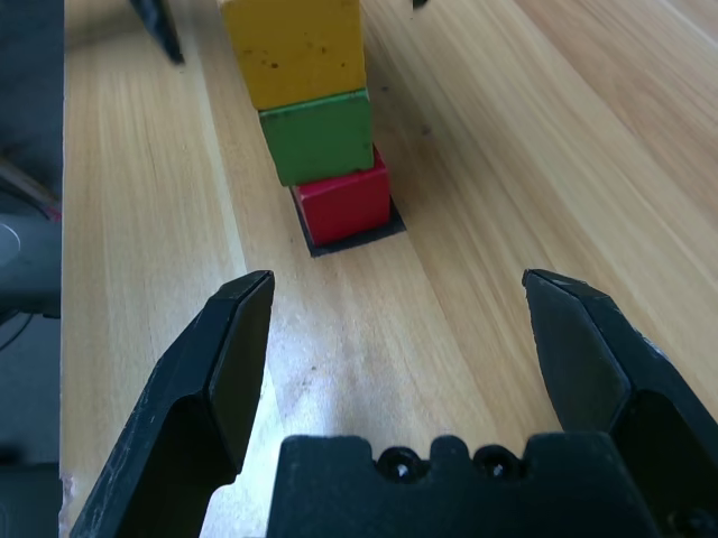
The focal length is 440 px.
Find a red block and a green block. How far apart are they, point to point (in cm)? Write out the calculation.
Red block: at (344, 202), depth ≈ 19.2 cm
Green block: at (324, 133), depth ≈ 16.3 cm
Difference in the image plane ≈ 2.2 cm
Depth difference = 19.2 − 16.3 = 2.9 cm
Distance = √(difference in the image plane² + depth difference²) = √(2.2² + 2.9²) = 3.6 cm
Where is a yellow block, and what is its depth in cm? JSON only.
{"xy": [294, 50], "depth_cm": 13.6}
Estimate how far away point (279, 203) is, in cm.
22.9
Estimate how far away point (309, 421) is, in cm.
17.5
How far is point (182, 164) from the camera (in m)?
0.246
